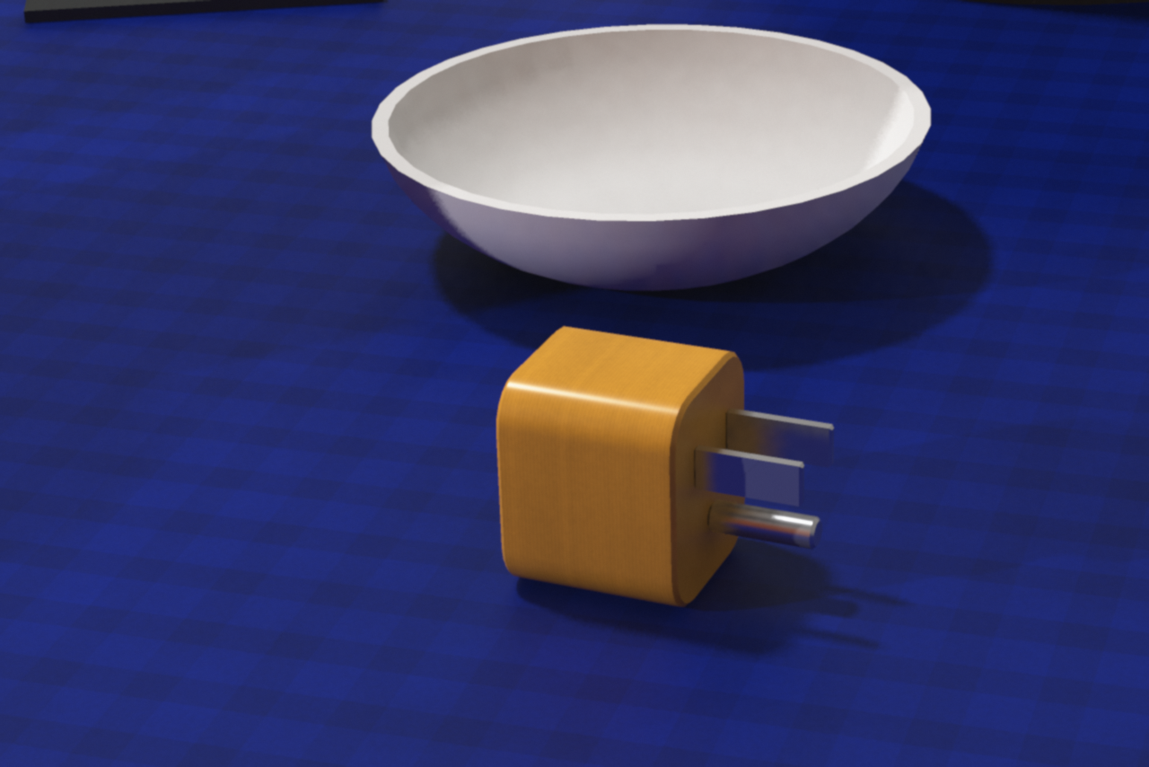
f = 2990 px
Input: The bowl at (652, 150) and the charger at (643, 466): which one is nearer to the camera?
Output: the charger
Input: Give me the depth of point (375, 414). Answer in millimetres.
Output: 494 mm
Input: What distance separates point (672, 35) from the camera in millimetres?
Output: 590 mm
